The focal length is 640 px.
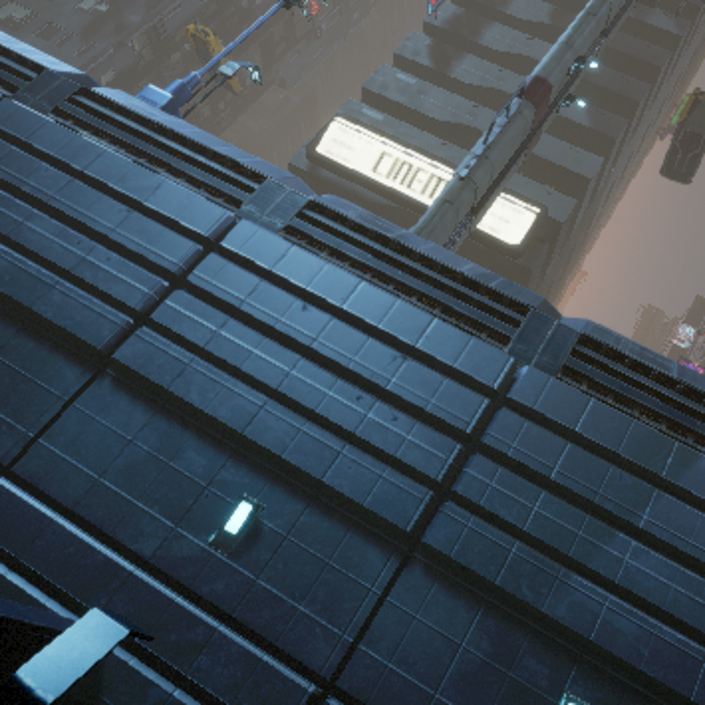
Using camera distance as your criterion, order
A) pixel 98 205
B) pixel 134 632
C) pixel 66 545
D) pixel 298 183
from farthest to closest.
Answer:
1. pixel 298 183
2. pixel 98 205
3. pixel 66 545
4. pixel 134 632

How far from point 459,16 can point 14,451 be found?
3255 centimetres

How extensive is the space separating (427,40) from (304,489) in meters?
30.1

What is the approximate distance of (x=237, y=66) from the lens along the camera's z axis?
64.0 ft

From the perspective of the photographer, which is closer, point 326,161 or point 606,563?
point 606,563

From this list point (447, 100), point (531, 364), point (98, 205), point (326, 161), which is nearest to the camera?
point (531, 364)

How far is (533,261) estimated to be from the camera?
2617 centimetres

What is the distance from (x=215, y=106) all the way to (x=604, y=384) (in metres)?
43.4

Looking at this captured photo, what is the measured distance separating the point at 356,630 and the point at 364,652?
1.03ft

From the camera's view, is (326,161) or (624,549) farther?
(326,161)

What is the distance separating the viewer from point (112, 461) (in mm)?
10325

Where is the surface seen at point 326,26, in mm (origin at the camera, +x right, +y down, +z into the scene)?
(-1778, -27221, 56757)

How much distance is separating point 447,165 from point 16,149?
61.6ft

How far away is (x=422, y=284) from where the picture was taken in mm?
12041

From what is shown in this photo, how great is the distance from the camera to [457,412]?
1016 centimetres

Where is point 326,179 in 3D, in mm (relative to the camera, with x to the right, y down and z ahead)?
(-959, -7475, 28980)

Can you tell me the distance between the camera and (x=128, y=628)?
15.9 feet

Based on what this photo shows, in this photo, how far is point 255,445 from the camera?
10138 mm

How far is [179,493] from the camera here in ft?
32.8

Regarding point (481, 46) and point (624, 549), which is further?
point (481, 46)

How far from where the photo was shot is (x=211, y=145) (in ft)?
47.1

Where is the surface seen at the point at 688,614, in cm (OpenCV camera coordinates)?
(480, 374, 831)

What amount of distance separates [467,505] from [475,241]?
62.4 ft
